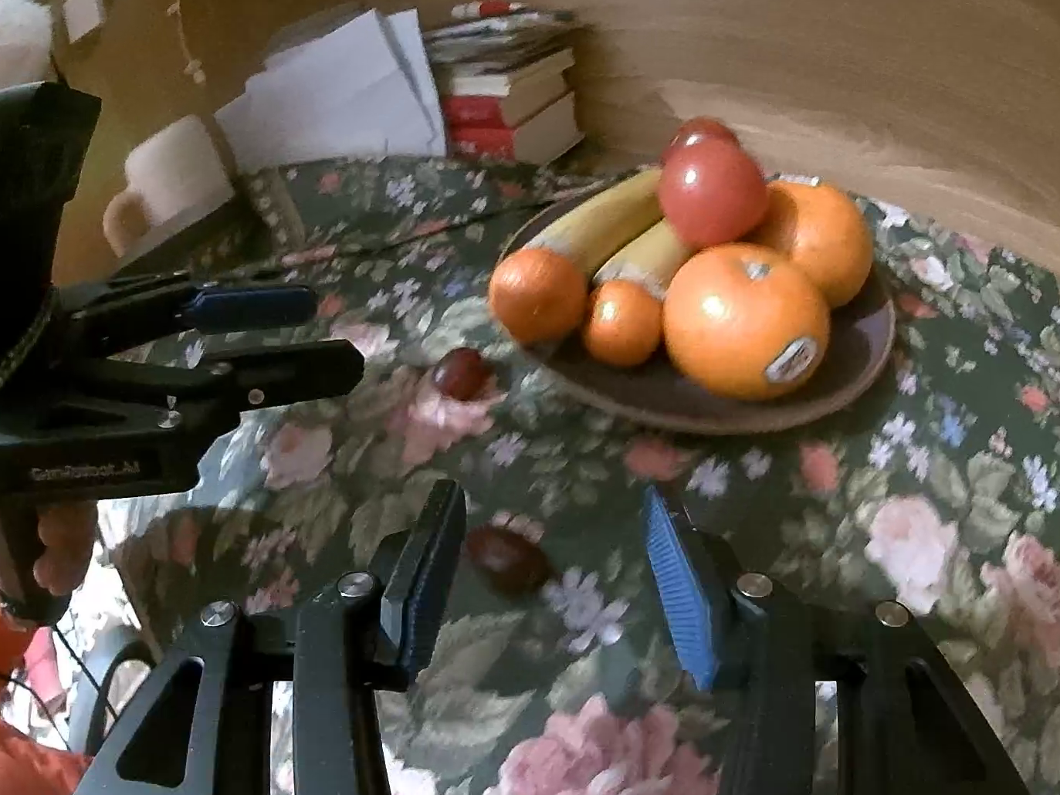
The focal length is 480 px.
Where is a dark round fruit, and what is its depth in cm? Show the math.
Position in the image: (463, 370)
Endpoints: (442, 394), (481, 354)
Span in pixels = √((481 - 442)² + (394 - 354)²) = 56 px
Real span ≈ 2.3 cm
Distance from the camera = focal length · real span / span in pixels = 480 · 2.3 / 56 = 19.7 cm
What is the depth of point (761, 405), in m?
0.161
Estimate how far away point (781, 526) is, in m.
0.140
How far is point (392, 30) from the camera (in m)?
0.279
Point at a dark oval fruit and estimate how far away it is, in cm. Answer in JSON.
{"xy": [515, 566], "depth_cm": 13.4}
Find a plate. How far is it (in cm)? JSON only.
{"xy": [651, 394], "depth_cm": 17.6}
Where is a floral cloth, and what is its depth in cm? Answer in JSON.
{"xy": [939, 502], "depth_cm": 13.4}
